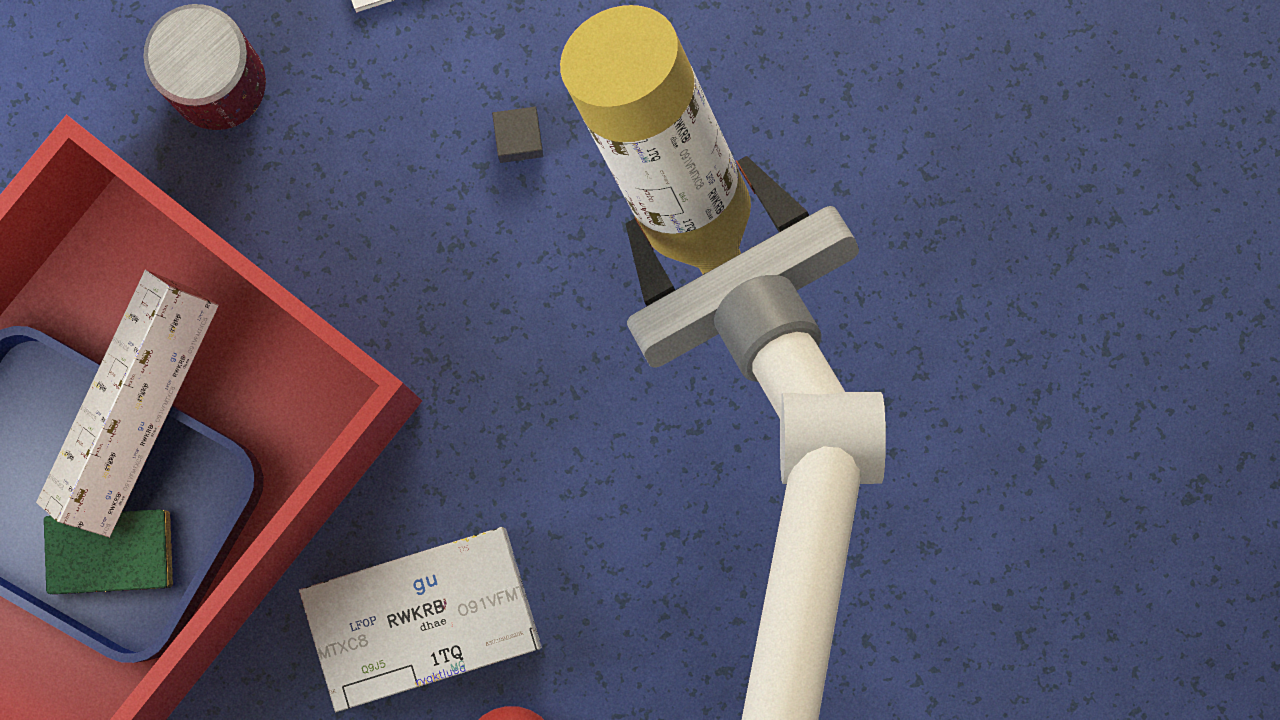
(1) How far off is the bottle at <657, 134> from whoever took this picture?
Solution: Approximately 1.65 meters.
(2) Distance of the surface at <845, 24> from the lens?
Solution: About 2.01 meters.
(3) What is the true 3D distance from the bottle at <657, 134> to the surface at <363, 154>?
Solution: The distance is about 0.42 meters.
(4) How far would I have to move to get from the box at <127, 404> to the surface at <406, 678> in a straight line?
Solution: Straight line: 0.28 meters.
